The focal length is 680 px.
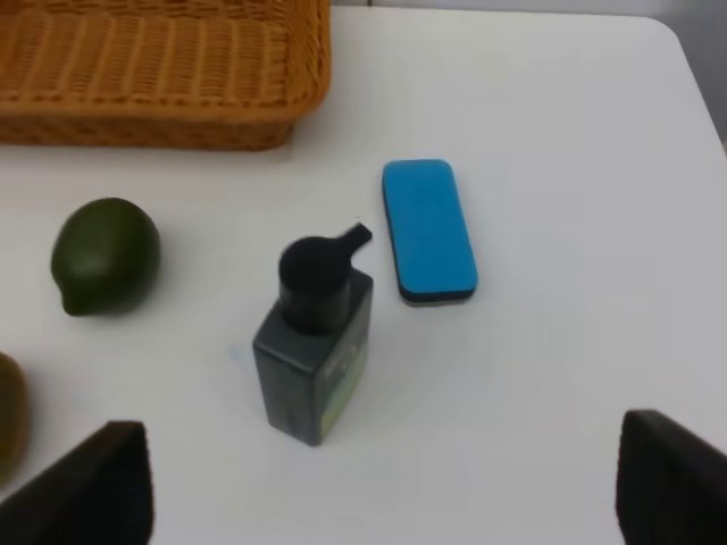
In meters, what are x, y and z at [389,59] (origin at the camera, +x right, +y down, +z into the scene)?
(0.020, -0.175, 0.551)

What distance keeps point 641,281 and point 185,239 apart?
30.1cm

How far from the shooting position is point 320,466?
37.8 cm

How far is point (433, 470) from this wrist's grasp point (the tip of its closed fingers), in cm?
27.4

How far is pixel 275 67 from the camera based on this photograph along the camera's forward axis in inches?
20.89

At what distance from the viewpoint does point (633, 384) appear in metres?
0.416

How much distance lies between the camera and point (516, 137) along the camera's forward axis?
1.691 ft

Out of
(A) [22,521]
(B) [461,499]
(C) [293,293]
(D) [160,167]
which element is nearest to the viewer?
(A) [22,521]

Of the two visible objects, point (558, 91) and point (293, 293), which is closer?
point (293, 293)

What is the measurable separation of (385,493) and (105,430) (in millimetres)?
281

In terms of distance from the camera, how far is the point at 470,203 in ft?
1.574

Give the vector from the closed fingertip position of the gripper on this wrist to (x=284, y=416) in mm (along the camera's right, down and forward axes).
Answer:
(-46, 42, 239)

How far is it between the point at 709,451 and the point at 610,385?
1.088 ft

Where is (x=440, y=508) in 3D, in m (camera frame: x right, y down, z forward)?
(0.041, 0.125, 0.371)

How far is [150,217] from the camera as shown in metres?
0.455

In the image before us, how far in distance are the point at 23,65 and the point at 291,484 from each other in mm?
380

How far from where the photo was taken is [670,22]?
0.615 m

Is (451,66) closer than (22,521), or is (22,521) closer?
(22,521)

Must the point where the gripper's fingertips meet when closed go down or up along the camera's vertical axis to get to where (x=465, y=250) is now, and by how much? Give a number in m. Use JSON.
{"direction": "up", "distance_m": 0.048}

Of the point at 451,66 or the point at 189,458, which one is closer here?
the point at 189,458

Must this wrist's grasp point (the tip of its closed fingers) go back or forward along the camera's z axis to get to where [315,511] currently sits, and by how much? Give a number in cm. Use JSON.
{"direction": "forward", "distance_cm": 24.6}

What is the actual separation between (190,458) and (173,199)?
0.178 metres

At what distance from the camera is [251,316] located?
421mm

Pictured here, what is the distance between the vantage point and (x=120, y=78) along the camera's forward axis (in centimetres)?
52.1

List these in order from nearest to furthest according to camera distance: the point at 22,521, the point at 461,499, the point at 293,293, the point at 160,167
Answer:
the point at 22,521
the point at 293,293
the point at 461,499
the point at 160,167

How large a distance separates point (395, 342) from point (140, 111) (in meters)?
0.217

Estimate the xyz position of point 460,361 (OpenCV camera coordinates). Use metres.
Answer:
(0.059, 0.051, 0.416)
